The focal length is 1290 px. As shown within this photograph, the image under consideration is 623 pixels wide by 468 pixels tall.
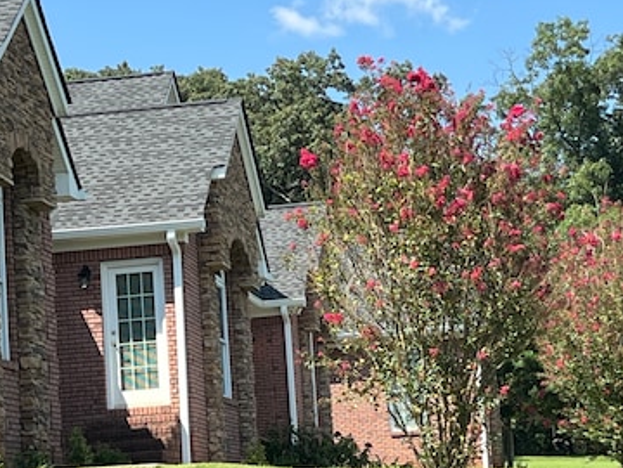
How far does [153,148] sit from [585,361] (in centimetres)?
786

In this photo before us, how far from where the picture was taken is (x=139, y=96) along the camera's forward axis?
26148mm

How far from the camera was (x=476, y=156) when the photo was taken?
13191 millimetres

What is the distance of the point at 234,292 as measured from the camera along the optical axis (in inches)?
896

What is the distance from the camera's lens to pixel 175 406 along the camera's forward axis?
19035 mm

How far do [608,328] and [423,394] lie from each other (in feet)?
26.7

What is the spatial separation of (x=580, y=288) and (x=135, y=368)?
714 cm

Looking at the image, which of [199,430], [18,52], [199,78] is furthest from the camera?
[199,78]

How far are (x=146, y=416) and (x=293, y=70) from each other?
131ft

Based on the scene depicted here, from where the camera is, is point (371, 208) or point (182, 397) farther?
point (182, 397)

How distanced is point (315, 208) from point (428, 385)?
2457mm

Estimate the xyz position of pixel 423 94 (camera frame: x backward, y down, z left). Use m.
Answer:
(-13.25, -1.43, -1.14)

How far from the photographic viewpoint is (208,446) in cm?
1975

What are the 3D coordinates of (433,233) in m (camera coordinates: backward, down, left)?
(-12.84, -0.01, -1.21)

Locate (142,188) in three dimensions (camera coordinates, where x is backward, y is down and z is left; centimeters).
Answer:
(-1988, -70, 259)

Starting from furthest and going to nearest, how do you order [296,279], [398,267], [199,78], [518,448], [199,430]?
1. [199,78]
2. [518,448]
3. [296,279]
4. [199,430]
5. [398,267]

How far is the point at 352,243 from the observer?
1341cm

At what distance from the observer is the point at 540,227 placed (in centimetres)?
1332

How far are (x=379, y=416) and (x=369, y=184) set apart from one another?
17150mm

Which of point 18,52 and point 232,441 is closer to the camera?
point 18,52

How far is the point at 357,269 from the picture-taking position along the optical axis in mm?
13492

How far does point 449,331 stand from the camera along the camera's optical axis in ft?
43.0

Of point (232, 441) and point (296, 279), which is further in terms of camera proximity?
point (296, 279)
